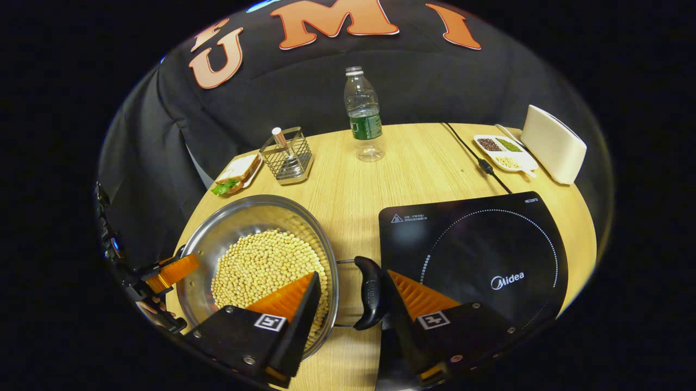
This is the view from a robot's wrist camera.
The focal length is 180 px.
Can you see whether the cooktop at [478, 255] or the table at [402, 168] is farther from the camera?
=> The table
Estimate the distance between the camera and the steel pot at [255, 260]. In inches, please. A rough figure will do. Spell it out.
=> Eight inches
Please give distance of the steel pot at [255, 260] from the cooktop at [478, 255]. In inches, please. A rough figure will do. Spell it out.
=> Eleven inches
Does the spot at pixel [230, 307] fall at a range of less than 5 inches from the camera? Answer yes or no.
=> Yes
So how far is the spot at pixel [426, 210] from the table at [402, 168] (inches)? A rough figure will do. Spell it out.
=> Seven inches
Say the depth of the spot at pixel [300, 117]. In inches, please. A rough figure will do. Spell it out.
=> Twenty inches
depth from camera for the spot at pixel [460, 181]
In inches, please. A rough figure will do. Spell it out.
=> Eleven inches
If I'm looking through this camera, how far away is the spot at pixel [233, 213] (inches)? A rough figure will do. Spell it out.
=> Nine inches
